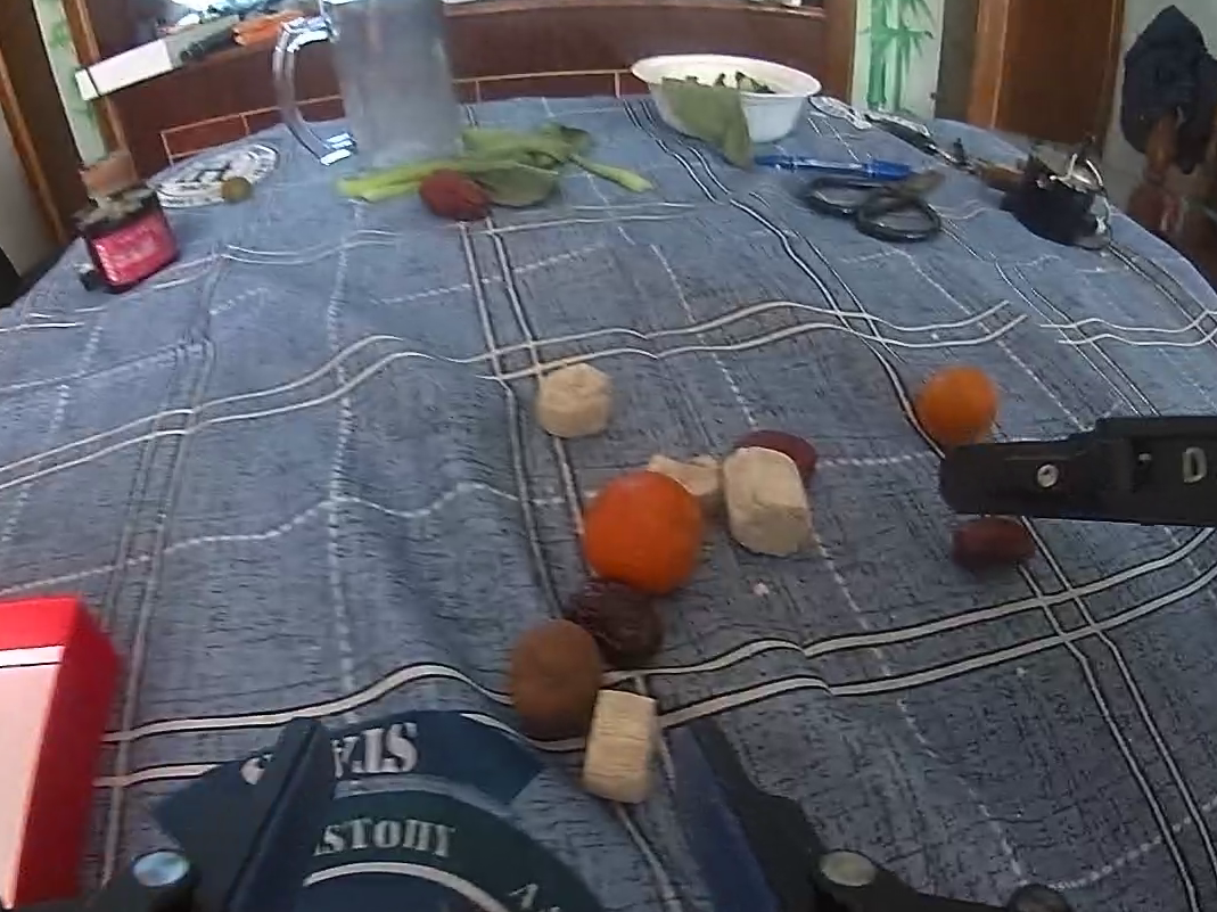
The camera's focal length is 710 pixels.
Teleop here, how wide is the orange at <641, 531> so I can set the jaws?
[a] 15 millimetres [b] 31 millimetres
b

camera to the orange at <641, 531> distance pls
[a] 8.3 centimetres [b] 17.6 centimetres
b

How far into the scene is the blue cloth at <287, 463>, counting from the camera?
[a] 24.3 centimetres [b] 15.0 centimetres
a

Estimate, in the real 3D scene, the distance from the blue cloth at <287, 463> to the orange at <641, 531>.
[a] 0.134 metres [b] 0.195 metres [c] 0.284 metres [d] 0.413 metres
a

